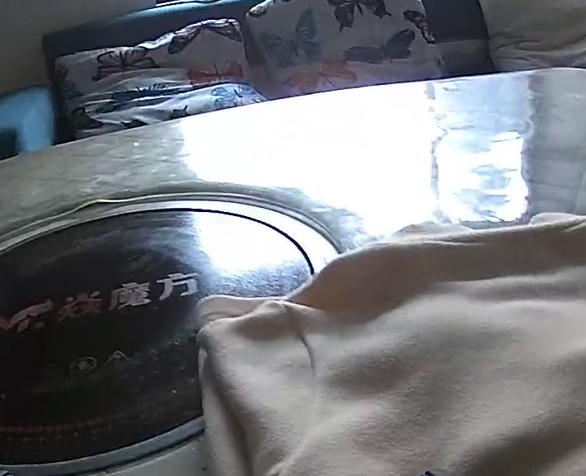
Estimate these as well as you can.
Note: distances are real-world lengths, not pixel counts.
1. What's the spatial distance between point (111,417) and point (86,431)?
Taking depth into account, point (111,417) and point (86,431) are 0.4 inches apart.
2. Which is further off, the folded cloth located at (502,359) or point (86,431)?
Between the folded cloth located at (502,359) and point (86,431), the greater distance from the camera belongs to point (86,431).
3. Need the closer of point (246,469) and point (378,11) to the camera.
Of point (246,469) and point (378,11), the lower depth value goes to point (246,469).
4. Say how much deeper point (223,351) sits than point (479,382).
The additional distance from the camera to point (223,351), beyond point (479,382), is 1.5 inches.
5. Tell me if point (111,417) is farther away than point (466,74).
Nope.
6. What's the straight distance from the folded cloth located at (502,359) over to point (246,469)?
Measured point to point, the folded cloth located at (502,359) and point (246,469) are 3.5 inches apart.
